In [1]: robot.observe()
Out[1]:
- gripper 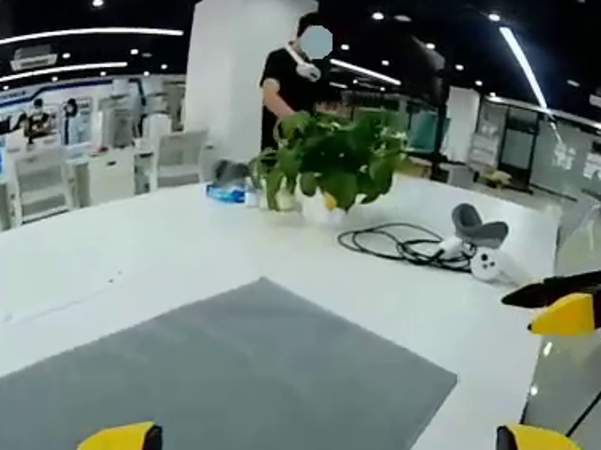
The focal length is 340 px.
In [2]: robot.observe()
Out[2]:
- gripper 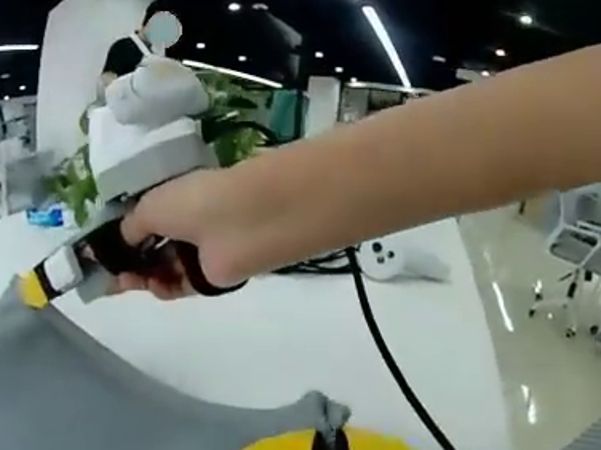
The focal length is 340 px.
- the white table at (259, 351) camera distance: 294 mm
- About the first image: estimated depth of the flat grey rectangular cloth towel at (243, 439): 251 mm
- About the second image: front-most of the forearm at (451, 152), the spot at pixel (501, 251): The forearm at (451, 152)
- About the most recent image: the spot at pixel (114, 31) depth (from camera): 2565 mm
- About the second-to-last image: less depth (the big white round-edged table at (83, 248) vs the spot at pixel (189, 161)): The big white round-edged table at (83, 248)
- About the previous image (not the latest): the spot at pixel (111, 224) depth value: 801 mm
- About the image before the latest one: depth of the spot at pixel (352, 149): 728 mm
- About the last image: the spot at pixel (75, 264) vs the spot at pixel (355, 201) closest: The spot at pixel (355, 201)
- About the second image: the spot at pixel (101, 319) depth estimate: 319 mm
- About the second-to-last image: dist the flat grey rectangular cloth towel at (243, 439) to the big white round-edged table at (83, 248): 603 mm
